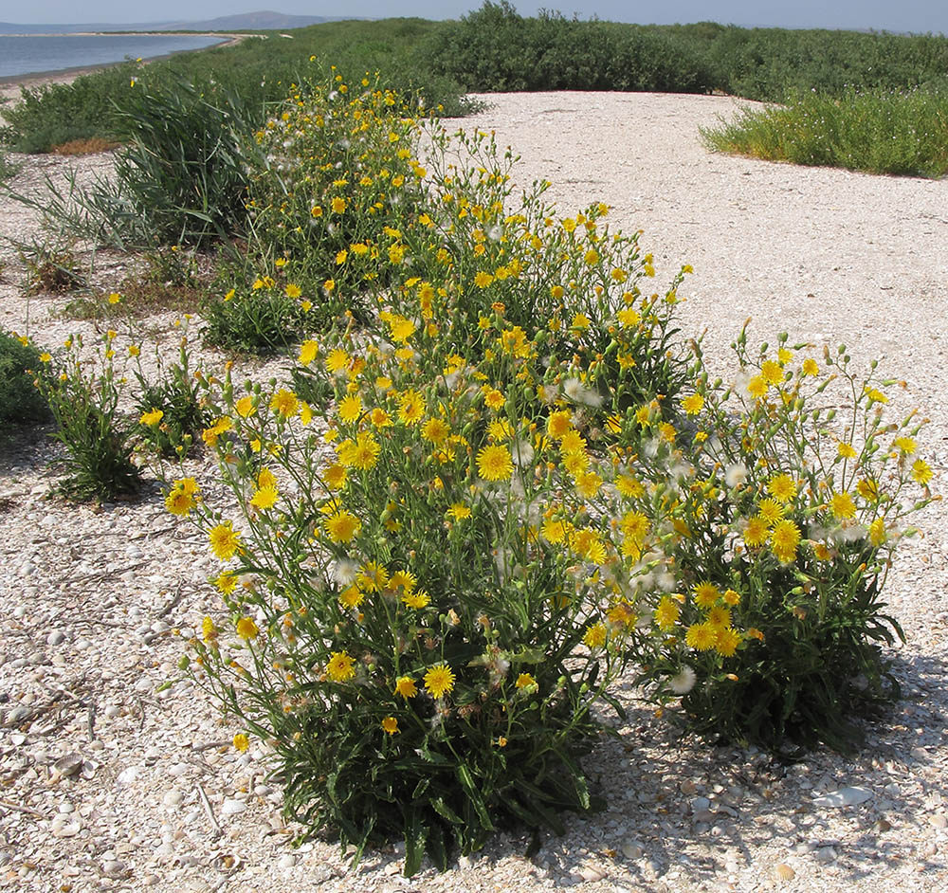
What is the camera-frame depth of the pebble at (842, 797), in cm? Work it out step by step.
Edge pixels: (813, 800), (872, 795)
Physical size across the view ≈ 14.2 cm
Size in pixels = sqrt((872 - 813)^2 + (800 - 795)^2) = 59 px
Focal length ≈ 850 px
Distance = focal length * physical size / size in pixels = 850 * 14.2 / 59 = 204.6 cm
